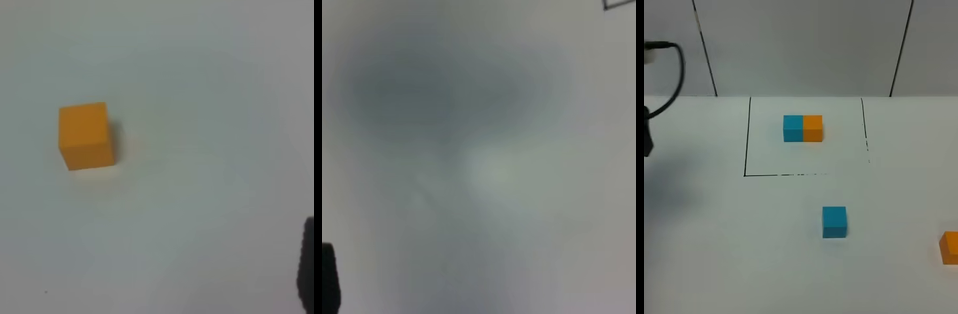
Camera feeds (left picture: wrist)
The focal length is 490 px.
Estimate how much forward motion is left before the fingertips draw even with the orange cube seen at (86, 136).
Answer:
The orange cube seen at (86, 136): 0.203 meters.
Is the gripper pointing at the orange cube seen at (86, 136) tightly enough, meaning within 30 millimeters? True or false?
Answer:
False
